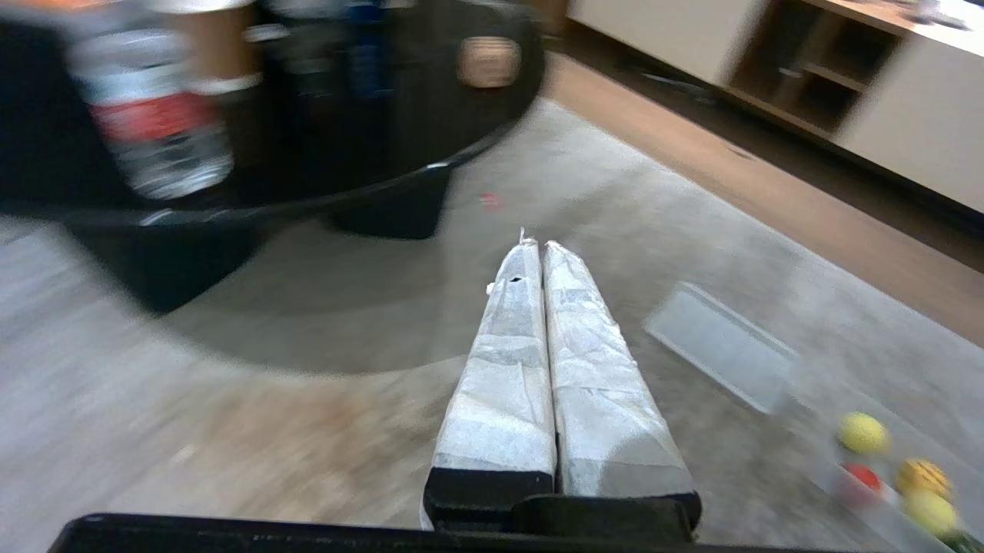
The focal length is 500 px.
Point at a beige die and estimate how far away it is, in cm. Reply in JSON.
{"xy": [490, 52], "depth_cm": 62.4}
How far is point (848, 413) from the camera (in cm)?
90.7
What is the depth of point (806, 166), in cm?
148.3
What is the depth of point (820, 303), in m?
1.094
